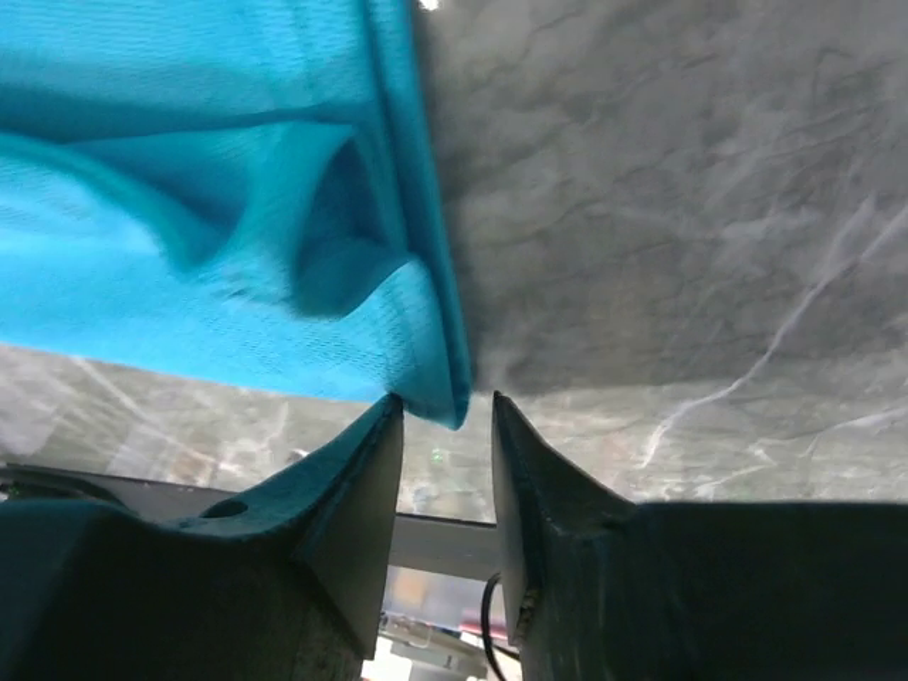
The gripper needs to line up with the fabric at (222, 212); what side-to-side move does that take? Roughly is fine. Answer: Left 4 cm.
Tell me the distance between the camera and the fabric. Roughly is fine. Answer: 10 cm.
